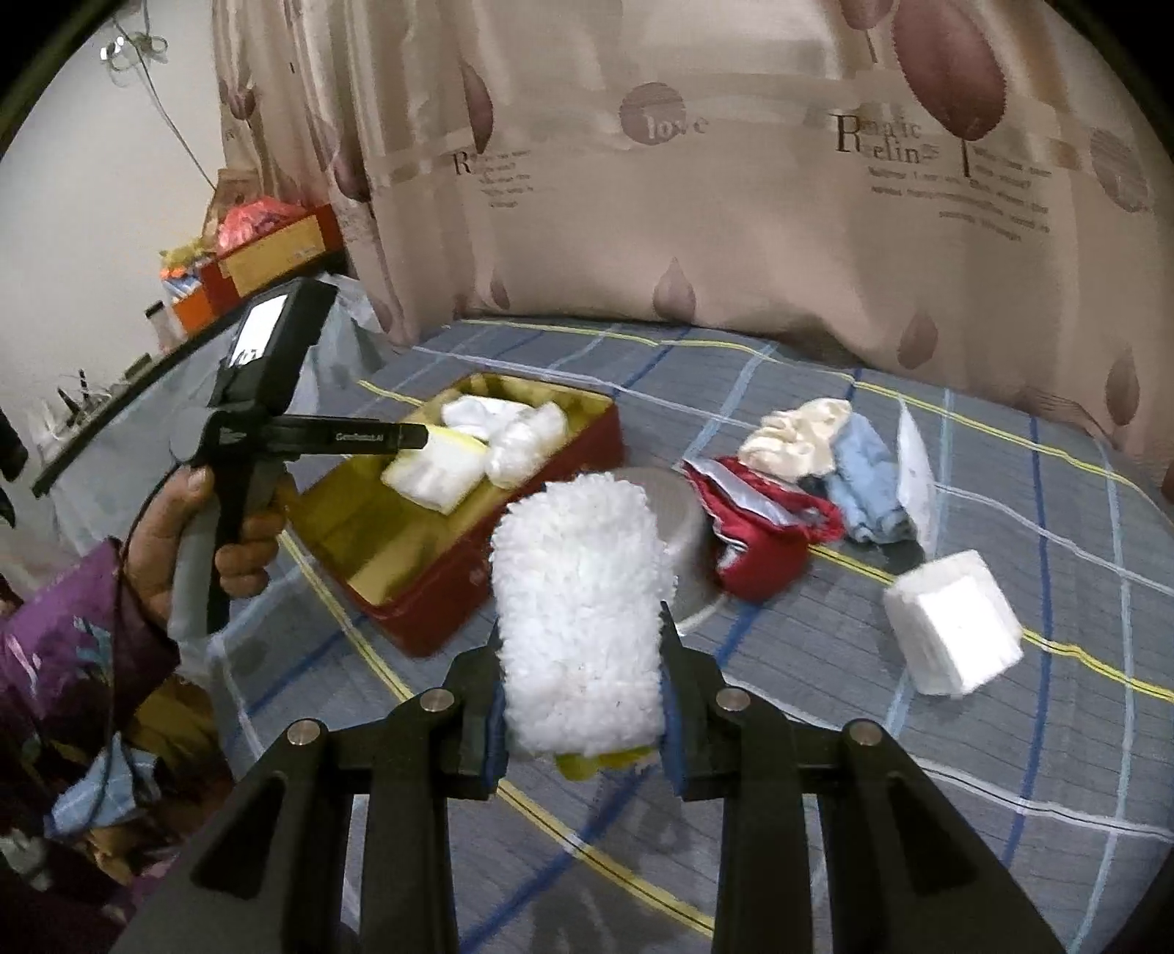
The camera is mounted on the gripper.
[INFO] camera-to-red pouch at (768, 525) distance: 227 mm
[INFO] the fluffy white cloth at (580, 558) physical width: 37 mm
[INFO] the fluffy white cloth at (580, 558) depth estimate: 104 mm
